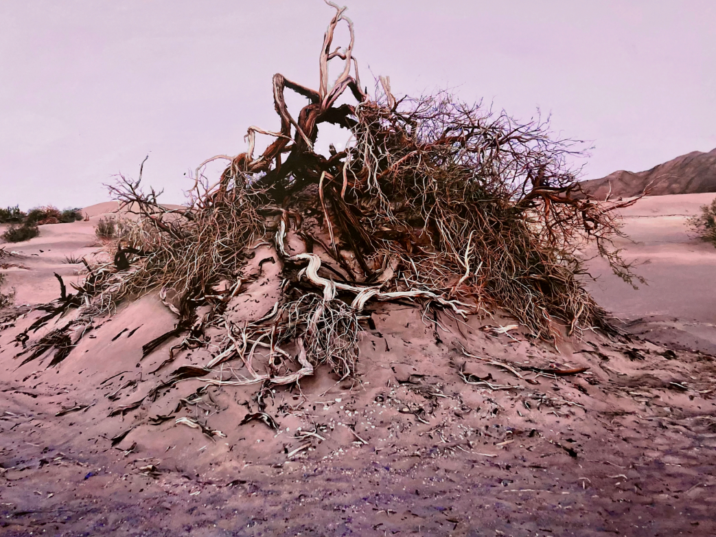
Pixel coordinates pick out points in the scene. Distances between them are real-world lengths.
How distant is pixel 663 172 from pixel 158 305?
79.4 ft

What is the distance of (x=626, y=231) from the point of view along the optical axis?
12878mm

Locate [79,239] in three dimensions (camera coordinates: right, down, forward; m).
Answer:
(-8.46, -0.89, 13.87)

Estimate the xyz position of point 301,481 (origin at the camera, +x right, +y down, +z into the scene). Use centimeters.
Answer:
(-36, 132, 294)

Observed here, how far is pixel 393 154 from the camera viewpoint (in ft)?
17.4

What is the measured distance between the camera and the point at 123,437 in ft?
11.4

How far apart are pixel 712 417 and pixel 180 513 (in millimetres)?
4200

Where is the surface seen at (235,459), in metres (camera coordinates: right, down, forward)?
(-0.82, 1.28, 3.14)

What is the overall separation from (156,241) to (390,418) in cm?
386

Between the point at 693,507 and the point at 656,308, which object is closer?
the point at 693,507

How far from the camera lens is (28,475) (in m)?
3.08

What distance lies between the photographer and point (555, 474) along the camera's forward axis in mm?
3081

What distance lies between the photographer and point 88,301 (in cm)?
587

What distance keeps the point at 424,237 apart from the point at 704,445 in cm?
290

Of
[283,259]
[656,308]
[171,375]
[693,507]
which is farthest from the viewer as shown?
[656,308]

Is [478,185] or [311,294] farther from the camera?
[478,185]

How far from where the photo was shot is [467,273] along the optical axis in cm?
473

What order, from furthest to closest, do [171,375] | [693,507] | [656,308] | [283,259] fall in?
1. [656,308]
2. [283,259]
3. [171,375]
4. [693,507]

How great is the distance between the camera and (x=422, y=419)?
3.53m

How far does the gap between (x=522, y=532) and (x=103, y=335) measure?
4532 mm

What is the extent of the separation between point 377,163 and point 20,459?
402 cm

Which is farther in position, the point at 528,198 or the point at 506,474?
the point at 528,198

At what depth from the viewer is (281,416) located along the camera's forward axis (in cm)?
351
